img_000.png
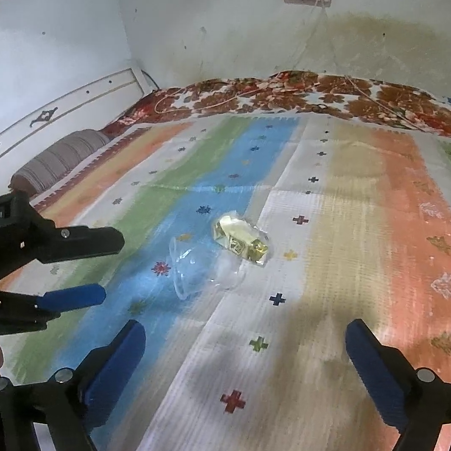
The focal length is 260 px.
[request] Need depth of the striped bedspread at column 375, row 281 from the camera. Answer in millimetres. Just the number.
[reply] 253
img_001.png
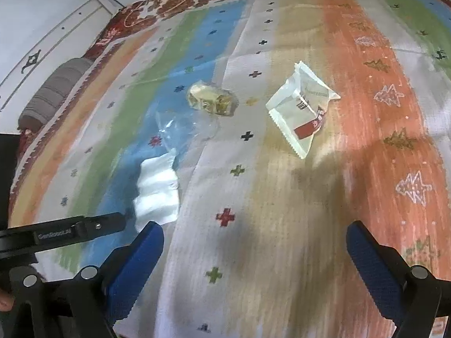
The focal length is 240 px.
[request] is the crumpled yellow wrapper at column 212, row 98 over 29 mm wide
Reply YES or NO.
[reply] YES
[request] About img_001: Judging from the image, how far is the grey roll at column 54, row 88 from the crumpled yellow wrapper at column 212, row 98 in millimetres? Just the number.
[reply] 823
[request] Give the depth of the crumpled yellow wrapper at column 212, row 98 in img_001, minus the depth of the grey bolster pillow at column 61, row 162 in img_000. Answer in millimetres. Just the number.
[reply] -363
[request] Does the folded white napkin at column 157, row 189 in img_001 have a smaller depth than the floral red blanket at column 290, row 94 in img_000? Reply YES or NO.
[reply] YES
